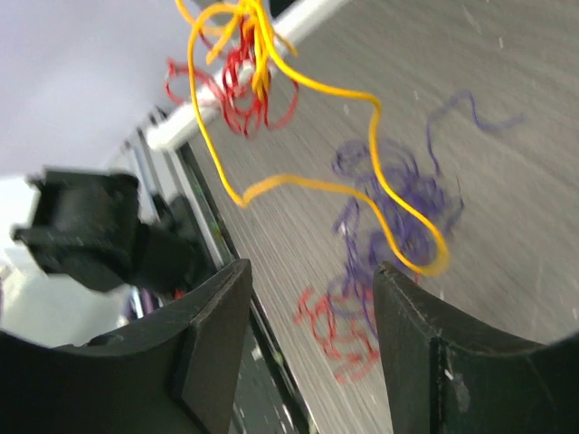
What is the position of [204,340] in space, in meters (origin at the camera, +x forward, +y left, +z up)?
(0.088, 0.019, -0.027)

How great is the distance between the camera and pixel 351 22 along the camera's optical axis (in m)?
0.416

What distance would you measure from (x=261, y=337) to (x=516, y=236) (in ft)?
0.689

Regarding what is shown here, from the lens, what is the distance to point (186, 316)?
9.1 cm

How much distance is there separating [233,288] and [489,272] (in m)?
0.185

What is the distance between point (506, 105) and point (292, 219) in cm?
19.4

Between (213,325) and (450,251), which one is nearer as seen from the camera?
(213,325)

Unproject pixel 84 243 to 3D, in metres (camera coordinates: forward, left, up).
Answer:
(0.299, 0.151, -0.020)

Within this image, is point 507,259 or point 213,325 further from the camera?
point 507,259

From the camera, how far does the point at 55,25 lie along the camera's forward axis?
50.2cm

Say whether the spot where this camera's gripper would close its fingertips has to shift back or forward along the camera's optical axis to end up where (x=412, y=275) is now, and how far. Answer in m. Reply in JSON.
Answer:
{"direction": "forward", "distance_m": 0.117}

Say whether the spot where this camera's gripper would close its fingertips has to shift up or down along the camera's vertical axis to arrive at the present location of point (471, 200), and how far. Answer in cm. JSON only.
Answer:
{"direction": "up", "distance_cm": 3.1}

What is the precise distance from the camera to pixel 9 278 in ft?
2.358

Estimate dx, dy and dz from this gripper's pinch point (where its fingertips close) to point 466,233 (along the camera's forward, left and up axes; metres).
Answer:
(0.105, -0.111, 0.009)

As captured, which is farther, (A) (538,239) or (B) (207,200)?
(B) (207,200)

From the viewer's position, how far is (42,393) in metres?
0.043

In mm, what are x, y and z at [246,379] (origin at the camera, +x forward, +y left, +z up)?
(319, 34, -132)

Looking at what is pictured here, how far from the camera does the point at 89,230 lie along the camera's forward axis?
30.0 centimetres

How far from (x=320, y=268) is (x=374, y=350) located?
0.262 feet

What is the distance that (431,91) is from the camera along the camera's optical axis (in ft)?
1.036

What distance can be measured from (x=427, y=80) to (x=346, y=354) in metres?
0.232

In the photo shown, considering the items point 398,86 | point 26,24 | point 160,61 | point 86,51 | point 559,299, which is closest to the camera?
point 559,299

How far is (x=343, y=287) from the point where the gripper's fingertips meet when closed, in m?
0.155

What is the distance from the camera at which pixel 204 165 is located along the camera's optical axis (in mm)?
481

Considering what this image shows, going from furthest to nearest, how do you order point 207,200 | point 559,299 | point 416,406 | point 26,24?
point 26,24, point 207,200, point 559,299, point 416,406

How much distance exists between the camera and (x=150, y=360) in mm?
62

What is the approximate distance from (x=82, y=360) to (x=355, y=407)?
247 millimetres
